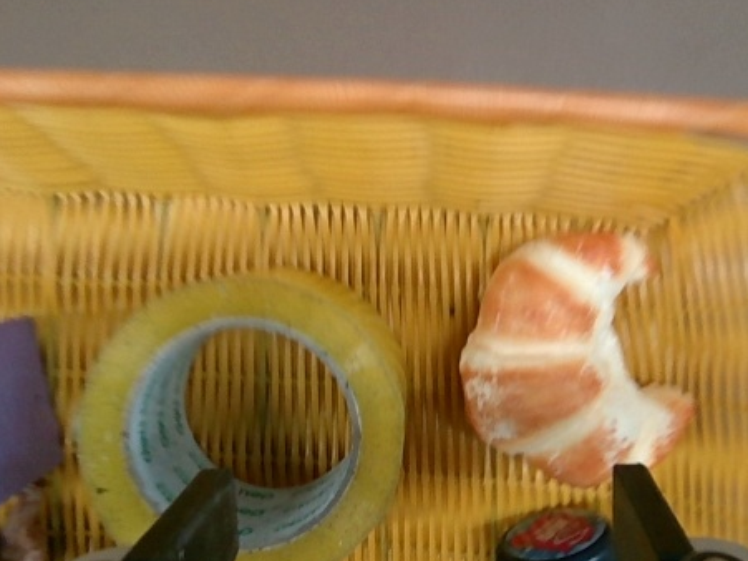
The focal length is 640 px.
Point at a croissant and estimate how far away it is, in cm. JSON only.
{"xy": [554, 397], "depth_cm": 22.4}
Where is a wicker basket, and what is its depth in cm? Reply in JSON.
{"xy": [93, 193], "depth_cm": 25.7}
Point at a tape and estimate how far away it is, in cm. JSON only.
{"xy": [138, 450], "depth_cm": 22.4}
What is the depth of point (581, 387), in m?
0.226
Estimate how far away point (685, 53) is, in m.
0.277
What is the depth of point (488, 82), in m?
0.274
